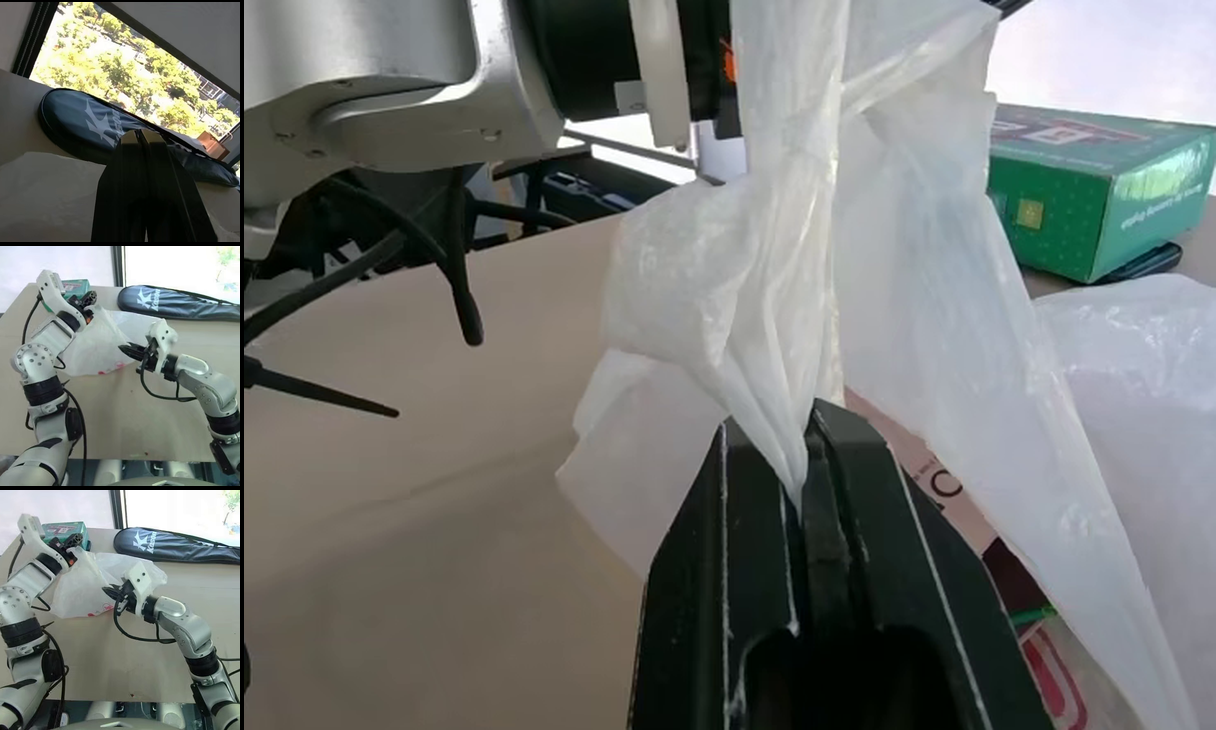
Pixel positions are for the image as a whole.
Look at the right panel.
Input: The surface at (1127, 159) or the surface at (254, 113), farther from camera?
Output: the surface at (1127, 159)
Input: What is the distance between the camera and the surface at (690, 2)? I need it in inches.
Output: 5.9 in
Input: Length of the straight line joining the surface at (690, 2) and the surface at (254, 113)? I need it in inches.
Output: 4.1 in
Input: The surface at (551, 137) nearer to the lens than the surface at (1194, 166)? Answer yes or no.
Output: yes
Input: Can you tell how far the surface at (1070, 133) is from the camera? I need it in inches.
Output: 18.3 in
